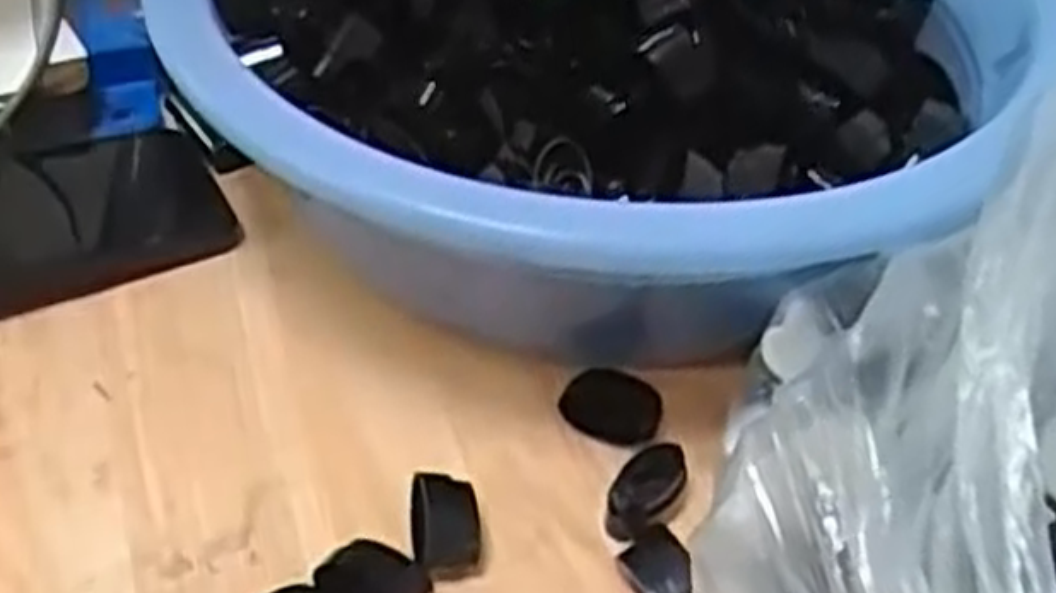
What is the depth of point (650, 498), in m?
0.407
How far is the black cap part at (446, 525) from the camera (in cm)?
40.1
